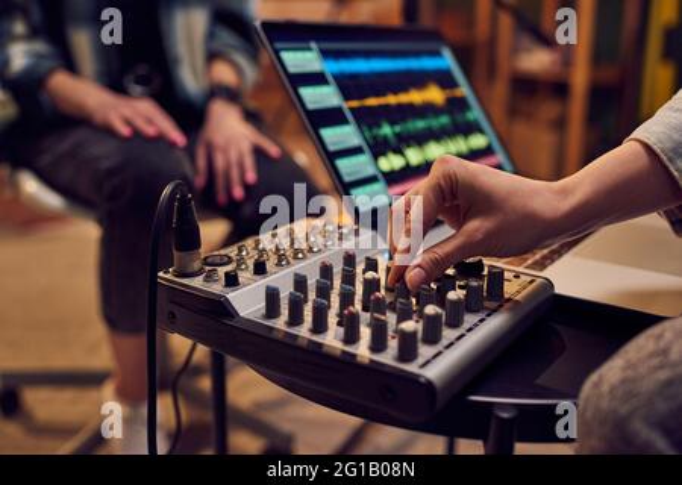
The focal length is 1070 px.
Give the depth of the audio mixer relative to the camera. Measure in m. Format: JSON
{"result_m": 0.642}

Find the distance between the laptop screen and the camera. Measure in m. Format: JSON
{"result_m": 0.896}

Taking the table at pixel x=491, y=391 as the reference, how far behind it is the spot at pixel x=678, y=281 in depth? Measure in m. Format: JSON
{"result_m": 0.132}

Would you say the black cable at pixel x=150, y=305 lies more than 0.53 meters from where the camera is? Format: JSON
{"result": true}

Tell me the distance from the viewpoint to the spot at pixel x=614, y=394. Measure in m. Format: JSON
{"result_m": 0.570}

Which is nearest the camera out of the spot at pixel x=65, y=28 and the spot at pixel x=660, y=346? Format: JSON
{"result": "spot at pixel x=660, y=346"}

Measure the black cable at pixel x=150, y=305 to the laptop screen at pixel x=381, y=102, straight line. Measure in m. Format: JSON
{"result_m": 0.284}

